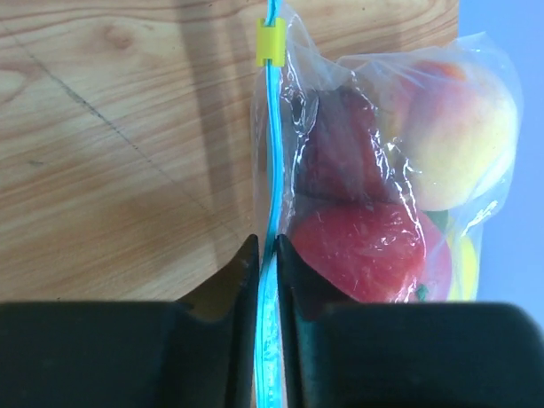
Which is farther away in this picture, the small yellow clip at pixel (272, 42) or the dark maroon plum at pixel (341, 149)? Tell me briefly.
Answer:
Farther: the dark maroon plum
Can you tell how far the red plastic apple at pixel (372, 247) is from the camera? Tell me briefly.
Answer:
Approximately 14.9 cm.
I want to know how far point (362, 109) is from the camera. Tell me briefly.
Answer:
Around 16.5 cm.
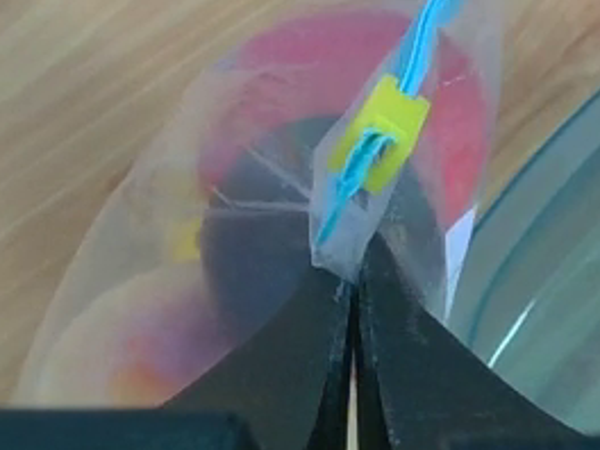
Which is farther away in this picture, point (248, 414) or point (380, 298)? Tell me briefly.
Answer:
Farther: point (380, 298)
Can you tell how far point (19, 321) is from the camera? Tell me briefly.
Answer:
Approximately 32.5 cm.
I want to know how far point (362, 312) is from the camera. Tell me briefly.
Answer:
Around 11.3 cm.
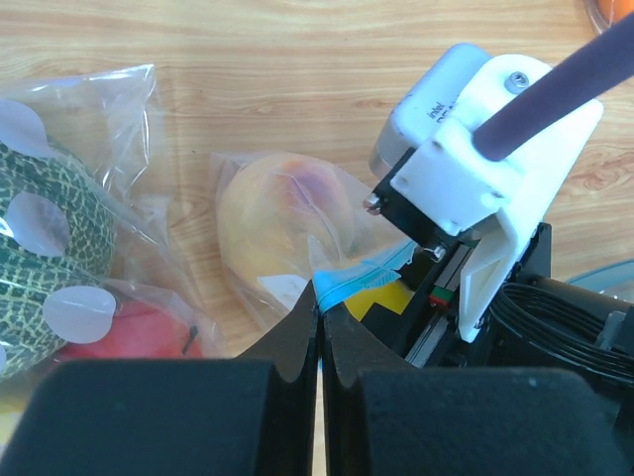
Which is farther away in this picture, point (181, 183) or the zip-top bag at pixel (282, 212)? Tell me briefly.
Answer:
Farther: point (181, 183)
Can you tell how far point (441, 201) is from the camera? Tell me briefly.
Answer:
Approximately 8.9 cm.
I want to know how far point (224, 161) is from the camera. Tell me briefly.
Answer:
Around 25.7 cm.
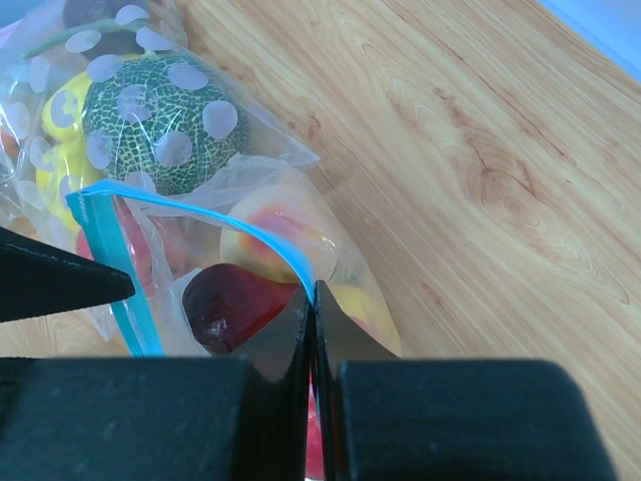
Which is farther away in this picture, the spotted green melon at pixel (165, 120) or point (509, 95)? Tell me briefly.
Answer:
Farther: point (509, 95)
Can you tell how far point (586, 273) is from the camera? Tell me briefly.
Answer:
Approximately 30.7 cm.
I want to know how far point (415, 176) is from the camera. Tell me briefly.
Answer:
Around 33.8 cm.
